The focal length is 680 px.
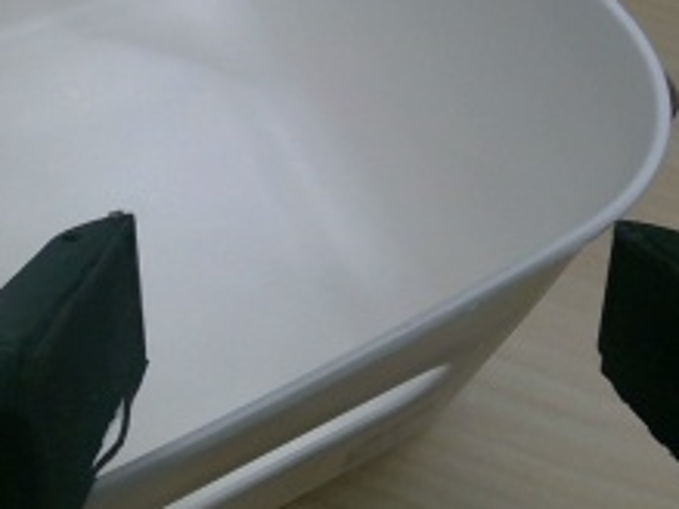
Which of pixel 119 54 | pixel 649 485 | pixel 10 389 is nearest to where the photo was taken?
pixel 10 389

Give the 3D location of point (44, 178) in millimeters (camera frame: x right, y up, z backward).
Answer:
(-116, 30, -258)

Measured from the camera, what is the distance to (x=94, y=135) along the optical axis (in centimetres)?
26.8

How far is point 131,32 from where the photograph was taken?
0.951ft

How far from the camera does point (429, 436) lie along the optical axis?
234mm

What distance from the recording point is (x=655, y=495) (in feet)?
0.75

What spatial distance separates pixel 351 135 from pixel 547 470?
0.441 feet

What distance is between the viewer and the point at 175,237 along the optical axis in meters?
0.25

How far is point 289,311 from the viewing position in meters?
0.24

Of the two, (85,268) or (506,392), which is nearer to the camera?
(85,268)

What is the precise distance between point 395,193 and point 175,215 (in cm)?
8.4

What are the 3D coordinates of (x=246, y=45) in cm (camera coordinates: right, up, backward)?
(-4.1, 9.1, -28.6)

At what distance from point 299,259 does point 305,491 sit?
0.08 metres

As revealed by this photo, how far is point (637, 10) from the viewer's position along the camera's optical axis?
1.132 feet

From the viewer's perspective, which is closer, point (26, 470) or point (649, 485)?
point (26, 470)

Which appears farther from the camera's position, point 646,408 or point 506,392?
point 506,392

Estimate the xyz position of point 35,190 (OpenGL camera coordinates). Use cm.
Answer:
(-11.8, 2.5, -25.6)

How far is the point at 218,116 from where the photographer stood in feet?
0.90

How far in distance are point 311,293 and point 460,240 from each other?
60mm

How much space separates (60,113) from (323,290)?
0.13m

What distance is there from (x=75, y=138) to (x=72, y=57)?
0.04m

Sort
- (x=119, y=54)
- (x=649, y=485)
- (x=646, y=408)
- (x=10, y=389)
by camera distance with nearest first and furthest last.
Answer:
(x=10, y=389)
(x=646, y=408)
(x=649, y=485)
(x=119, y=54)

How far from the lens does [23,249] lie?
0.25 metres
